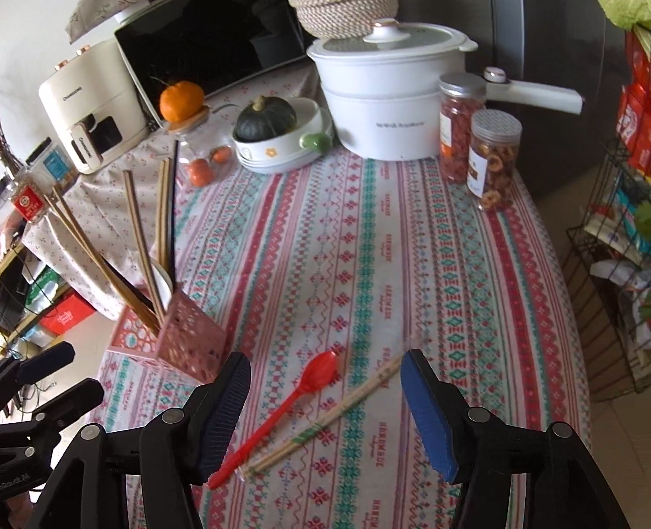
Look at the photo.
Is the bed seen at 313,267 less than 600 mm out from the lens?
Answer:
Bed not visible
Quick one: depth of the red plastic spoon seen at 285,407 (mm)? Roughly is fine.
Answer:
255 mm
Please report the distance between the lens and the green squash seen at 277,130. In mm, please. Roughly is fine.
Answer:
420 mm
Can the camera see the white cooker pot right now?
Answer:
Yes
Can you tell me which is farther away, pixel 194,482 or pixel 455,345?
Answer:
Pixel 455,345
